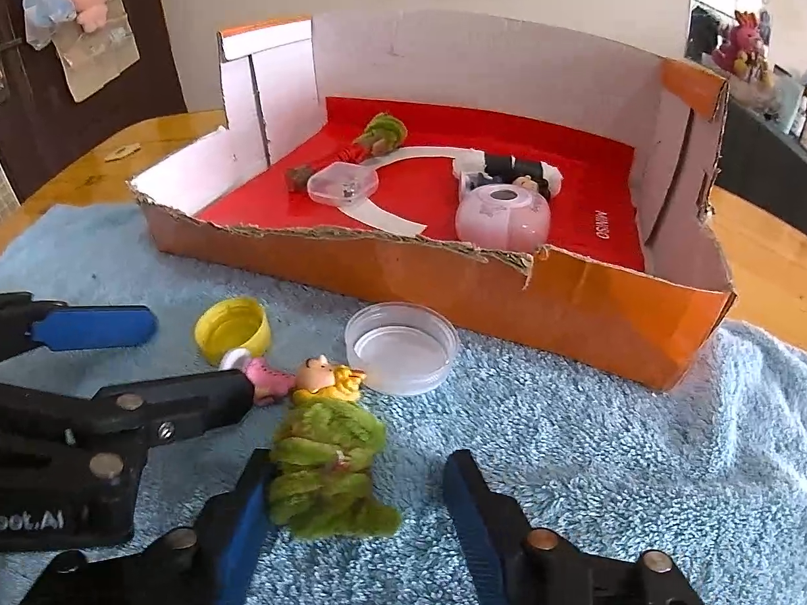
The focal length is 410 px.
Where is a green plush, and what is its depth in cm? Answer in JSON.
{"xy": [327, 442], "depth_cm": 11.2}
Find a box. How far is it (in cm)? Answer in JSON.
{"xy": [484, 79], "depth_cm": 24.1}
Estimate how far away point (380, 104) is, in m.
0.287
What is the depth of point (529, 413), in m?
0.132
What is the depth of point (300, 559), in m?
0.111
